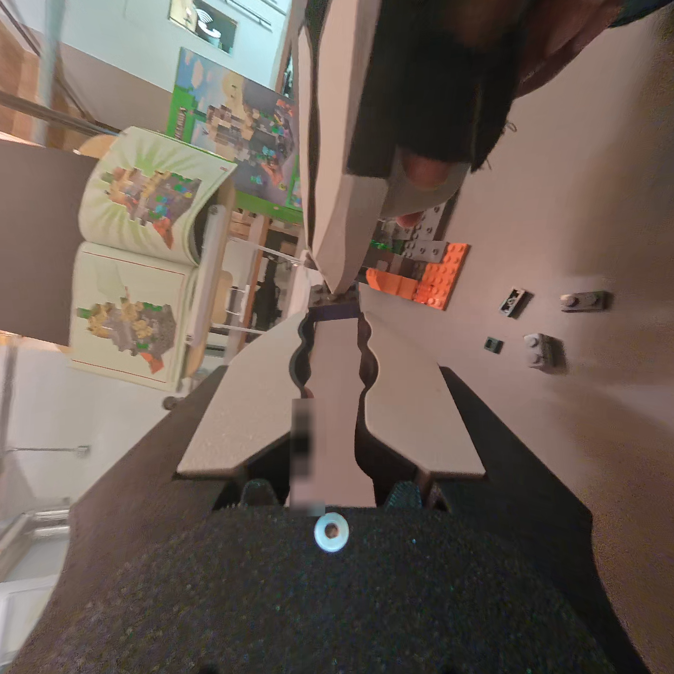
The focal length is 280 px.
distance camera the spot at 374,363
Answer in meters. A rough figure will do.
Depth: 0.10 meters.
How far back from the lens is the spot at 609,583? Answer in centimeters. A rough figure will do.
I'd estimate 11 centimeters.
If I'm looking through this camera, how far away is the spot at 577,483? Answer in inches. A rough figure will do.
It's about 5 inches away.
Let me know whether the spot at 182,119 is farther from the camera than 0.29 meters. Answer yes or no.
Yes.
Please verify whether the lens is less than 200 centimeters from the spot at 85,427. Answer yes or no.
No.
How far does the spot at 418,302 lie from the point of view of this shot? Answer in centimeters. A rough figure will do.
Roughly 23 centimeters.
